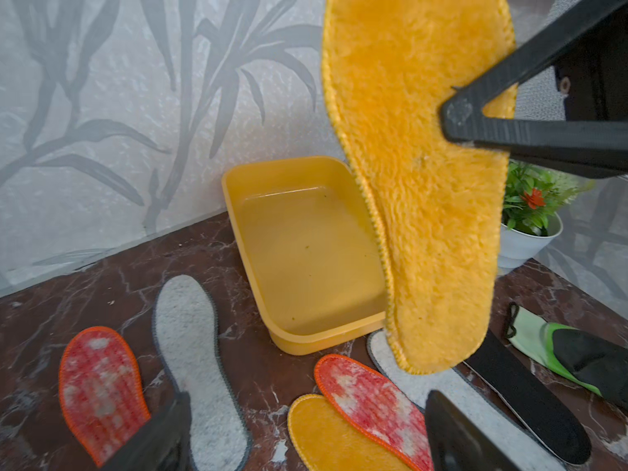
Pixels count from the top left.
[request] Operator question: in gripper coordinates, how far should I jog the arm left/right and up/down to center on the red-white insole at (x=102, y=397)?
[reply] Go 9.0 in left and 7.4 in down.
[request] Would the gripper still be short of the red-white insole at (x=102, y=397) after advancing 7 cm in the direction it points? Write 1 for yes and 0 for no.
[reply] 1
